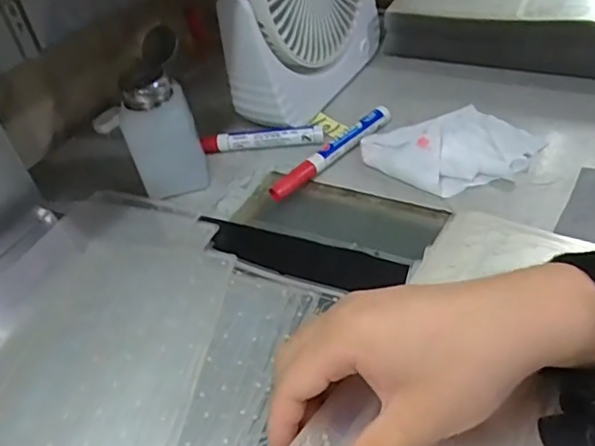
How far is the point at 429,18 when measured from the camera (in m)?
0.58

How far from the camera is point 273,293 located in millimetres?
398

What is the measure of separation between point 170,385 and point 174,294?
0.07 metres

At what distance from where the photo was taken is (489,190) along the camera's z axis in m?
0.45

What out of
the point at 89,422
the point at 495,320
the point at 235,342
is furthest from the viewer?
the point at 235,342

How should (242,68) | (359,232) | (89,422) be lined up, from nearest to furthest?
(89,422) < (359,232) < (242,68)

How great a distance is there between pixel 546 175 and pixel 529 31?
0.562 feet

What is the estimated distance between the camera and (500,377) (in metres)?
0.24

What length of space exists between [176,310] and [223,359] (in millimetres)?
52

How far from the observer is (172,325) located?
1.248 ft

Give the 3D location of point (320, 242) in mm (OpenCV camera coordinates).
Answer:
(18, 15, 432)

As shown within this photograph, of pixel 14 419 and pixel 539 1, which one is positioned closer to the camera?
pixel 14 419

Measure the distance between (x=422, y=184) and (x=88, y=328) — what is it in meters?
0.27

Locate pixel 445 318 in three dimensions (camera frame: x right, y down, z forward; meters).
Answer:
(0.065, 0.042, 0.247)

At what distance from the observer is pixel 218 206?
48.8cm

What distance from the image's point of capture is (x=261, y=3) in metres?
0.46

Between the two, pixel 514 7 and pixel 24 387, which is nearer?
pixel 24 387

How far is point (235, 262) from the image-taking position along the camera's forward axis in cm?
41.9

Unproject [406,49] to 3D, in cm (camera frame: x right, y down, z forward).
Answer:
(12.1, -19.1, 62.3)

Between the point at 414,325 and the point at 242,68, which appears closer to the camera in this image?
the point at 414,325

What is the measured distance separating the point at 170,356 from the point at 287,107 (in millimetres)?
258

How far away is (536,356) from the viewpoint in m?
0.24

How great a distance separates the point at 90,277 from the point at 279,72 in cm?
23.5
